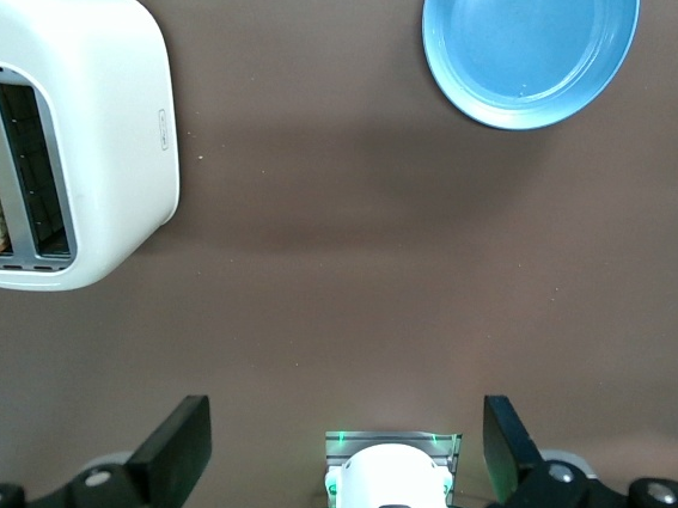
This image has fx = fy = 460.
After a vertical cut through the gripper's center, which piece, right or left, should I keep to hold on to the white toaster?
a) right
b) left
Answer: b
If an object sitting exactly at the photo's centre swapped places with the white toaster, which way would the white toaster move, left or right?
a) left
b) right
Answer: b
